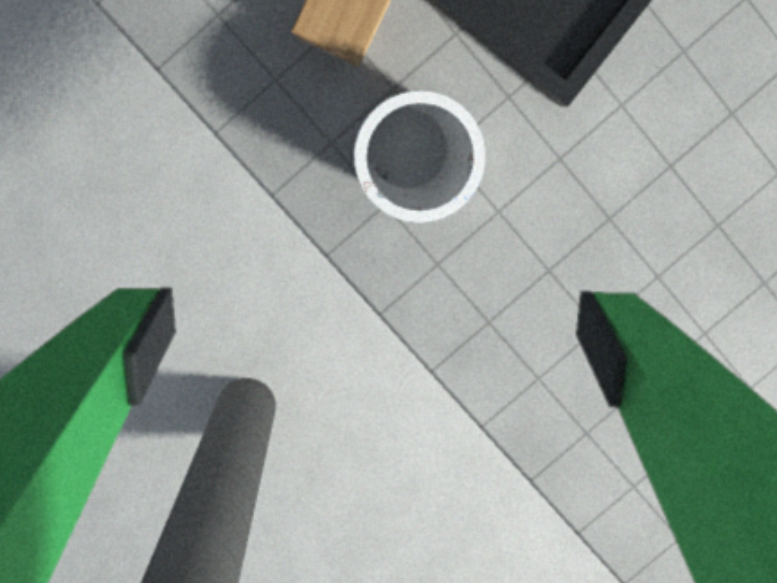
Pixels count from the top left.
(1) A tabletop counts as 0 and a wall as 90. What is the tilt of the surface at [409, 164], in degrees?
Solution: 0
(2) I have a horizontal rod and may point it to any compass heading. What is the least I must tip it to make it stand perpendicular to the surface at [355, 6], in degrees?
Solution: 90
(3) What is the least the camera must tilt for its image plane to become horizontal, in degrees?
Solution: 14
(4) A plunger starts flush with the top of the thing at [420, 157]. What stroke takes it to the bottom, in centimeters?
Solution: 5.4
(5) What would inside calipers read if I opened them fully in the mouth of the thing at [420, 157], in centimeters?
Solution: 3.8
